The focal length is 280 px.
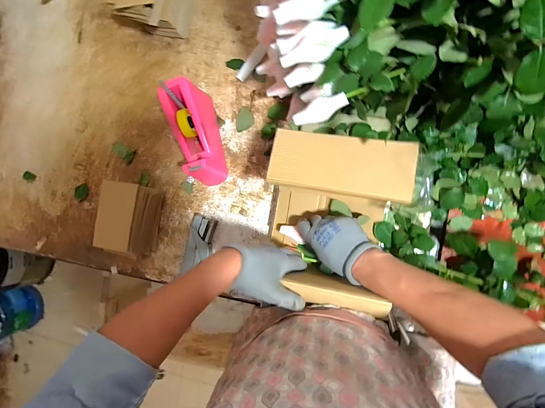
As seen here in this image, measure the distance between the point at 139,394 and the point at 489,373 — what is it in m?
0.367

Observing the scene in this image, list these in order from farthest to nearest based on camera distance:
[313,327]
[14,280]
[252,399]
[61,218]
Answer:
[14,280] > [61,218] > [313,327] > [252,399]

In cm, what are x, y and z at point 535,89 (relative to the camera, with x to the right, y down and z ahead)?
(27.9, -12.2, 29.2)

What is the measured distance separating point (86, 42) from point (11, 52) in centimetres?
21.5

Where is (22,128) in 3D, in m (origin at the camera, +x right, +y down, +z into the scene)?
(-0.612, -0.186, 0.673)

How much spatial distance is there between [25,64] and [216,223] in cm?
63.9

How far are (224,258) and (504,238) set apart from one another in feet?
1.728

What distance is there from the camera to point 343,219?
462mm

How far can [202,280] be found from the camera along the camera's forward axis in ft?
1.106

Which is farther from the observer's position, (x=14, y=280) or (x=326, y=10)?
(x=14, y=280)

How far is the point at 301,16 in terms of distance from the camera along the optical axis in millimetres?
321

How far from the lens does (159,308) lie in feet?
1.027

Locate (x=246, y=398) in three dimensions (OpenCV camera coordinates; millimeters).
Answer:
(-25, 184, 260)

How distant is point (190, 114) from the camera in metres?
0.530

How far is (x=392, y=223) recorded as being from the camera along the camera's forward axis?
53.0cm

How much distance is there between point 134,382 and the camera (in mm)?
299

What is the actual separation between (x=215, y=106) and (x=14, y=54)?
1.822 ft

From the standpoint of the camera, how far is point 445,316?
0.320 m

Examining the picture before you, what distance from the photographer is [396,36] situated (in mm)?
333

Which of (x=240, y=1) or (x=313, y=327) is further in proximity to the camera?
(x=240, y=1)

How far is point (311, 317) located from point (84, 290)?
173.6 centimetres

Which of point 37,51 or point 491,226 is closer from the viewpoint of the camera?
point 491,226

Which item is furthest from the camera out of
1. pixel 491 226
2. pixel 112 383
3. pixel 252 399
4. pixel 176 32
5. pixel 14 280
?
pixel 14 280
